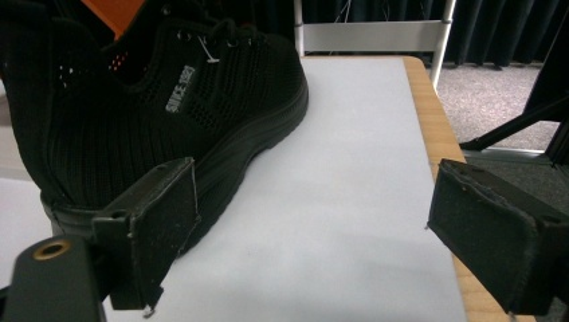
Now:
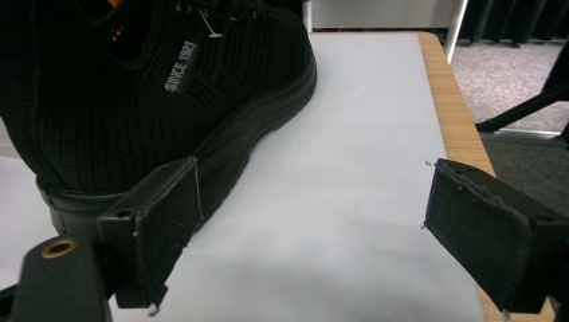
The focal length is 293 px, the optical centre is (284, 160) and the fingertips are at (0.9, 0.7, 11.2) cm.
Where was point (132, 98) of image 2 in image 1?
[135, 119]
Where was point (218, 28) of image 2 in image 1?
[215, 54]
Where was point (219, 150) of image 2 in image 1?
[216, 168]
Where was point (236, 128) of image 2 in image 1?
[233, 146]
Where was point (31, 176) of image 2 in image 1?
[37, 191]
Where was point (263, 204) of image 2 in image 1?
[259, 219]
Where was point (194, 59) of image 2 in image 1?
[193, 82]
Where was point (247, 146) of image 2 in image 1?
[243, 164]
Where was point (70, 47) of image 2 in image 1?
[81, 72]
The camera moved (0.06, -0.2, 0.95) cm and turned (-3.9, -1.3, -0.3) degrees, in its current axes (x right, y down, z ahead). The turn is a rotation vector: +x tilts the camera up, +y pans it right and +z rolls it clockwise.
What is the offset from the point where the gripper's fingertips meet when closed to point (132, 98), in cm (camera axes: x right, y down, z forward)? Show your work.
Match in image 1: (135, 119)
Lens distortion: small
With the camera's turn undone = (135, 119) rotated by (3.9, 1.3, 0.3) degrees = (142, 98)
Disparity in x = 142 - 132 = 10 px
Pixels from centre = 142 - 284 = -142 px
Depth = (focal length · move right - pixels from centre · move ahead) / disparity = (293 · 0.06 - (-142) · 0.95) / 10 = (17.58 - (-134.9)) / 10 = 152.48 / 10 = 15.2 cm
Right of the camera = (x - centre x) · depth / focal length = (132 - 284) · 15.2 / 293 = -7.9 cm
Down from the camera = (y - centre y) · depth / focal length = (98 - 160) · 15.2 / 293 = -3.2 cm
From the fingertips = (right, down, depth) - fingertips = (-7.9, -3.2, 15.2) - (0.9, 0.7, 11.2) = (-8.8, -3.9, 4.0) cm
Between the fingers? no
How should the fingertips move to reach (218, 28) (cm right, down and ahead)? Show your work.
Match in image 1: (215, 54)
Lens distortion: small
With the camera's turn undone = (215, 54) rotated by (3.9, 1.3, 0.3) degrees = (221, 31)
Disparity in x = 221 - 218 = 3 px, too small to triangulate
Depth ≈ 19.0 cm
Right of the camera = (x - centre x) · depth / focal length = (218 - 284) · 19.0 / 293 = -4.3 cm
Down from the camera = (y - centre y) · depth / focal length = (28 - 160) · 19.0 / 293 = -8.6 cm
From the fingertips = (right, down, depth) - fingertips = (-4.3, -8.6, 19.0) - (0.9, 0.7, 11.2) = (-5.2, -9.3, 7.8) cm
Between the fingers? no
